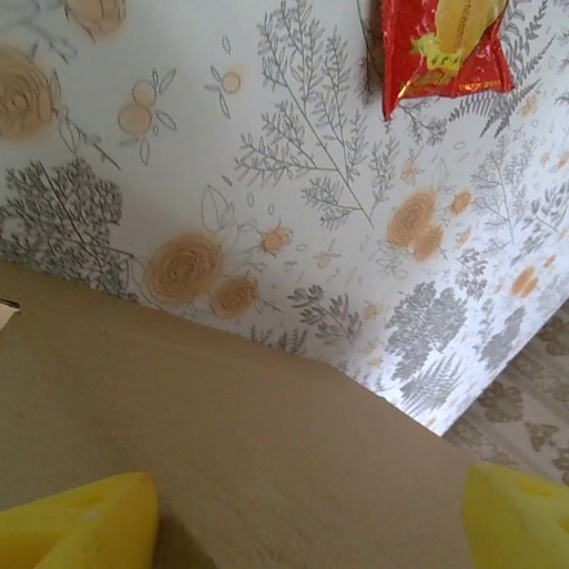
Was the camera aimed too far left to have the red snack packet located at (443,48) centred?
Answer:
Yes.
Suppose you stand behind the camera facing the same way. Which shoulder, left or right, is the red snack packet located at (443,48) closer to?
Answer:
Right.
